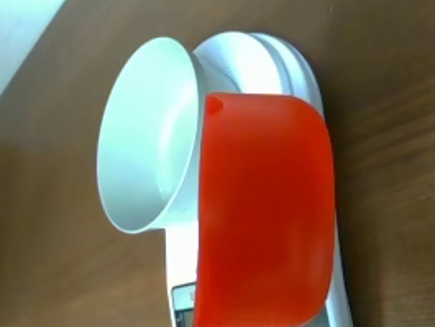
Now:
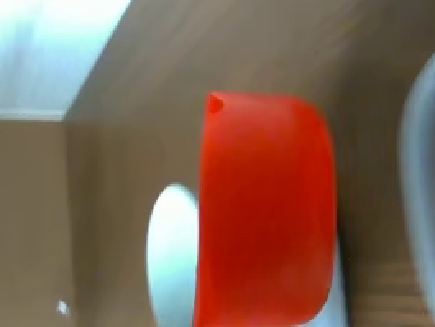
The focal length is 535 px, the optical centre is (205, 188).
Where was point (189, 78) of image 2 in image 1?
[140, 28]
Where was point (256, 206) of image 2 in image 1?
moved
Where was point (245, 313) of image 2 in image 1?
on the gripper
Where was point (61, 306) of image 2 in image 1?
out of view
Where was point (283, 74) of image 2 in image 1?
out of view
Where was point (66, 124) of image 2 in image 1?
out of view
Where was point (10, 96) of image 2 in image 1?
out of view
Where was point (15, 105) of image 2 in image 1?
out of view
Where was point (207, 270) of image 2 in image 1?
on the gripper
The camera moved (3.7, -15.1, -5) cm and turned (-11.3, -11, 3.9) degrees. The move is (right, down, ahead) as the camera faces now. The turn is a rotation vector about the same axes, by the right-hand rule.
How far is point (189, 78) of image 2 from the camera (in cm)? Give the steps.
In image 1: (140, 28)
Lens distortion: small
Corrected for the turn = (140, 28) rotated by (11.3, 11, -3.9) degrees = (227, -93)
Shift in y = -93 - 78 = -171 px
Pixels from centre = -93 - 188 = -281 px
Depth = (focal length × move down - pixels from centre × move ahead) / shift = (535 × (-15.1) - (-281) × (-5)) / (-171) = (-8078.5 - 1405) / (-171) = -9483.5 / (-171) = 55.5 cm
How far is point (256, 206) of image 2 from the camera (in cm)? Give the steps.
In image 1: it moved, so can't triangulate
Depth ≈ 9.8 cm
